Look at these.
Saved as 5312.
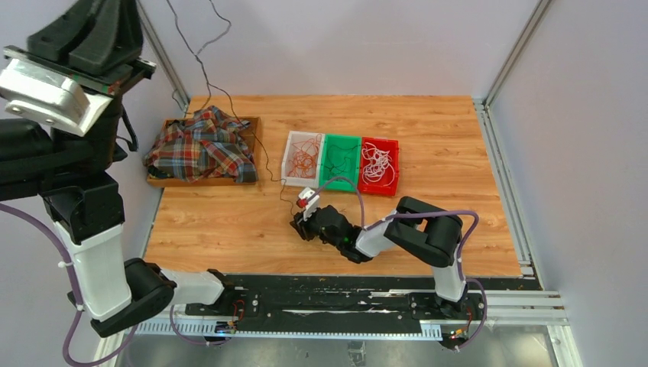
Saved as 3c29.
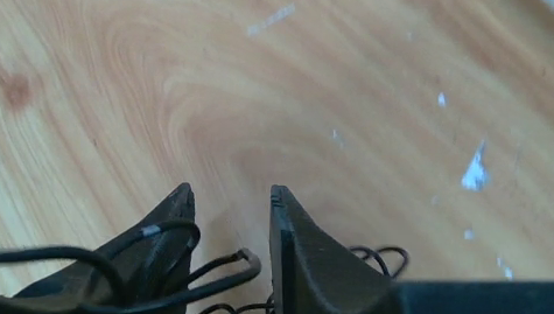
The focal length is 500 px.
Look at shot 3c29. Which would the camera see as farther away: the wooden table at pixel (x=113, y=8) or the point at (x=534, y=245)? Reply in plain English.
That would be the wooden table at pixel (x=113, y=8).

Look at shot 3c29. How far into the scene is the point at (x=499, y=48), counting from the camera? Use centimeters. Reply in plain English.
Depth: 18.5 cm.

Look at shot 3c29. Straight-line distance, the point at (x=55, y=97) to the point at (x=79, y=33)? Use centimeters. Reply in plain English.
That's roughly 2.9 cm.

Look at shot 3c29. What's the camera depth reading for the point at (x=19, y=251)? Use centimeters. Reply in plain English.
16.9 cm.

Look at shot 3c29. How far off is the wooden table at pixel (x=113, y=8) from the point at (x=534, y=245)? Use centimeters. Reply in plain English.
I get 17.8 cm.

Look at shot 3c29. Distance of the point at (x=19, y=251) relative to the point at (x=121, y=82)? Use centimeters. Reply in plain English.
Estimated: 7.1 cm.

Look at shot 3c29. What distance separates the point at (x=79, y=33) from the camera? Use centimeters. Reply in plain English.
19.9 cm from the camera.

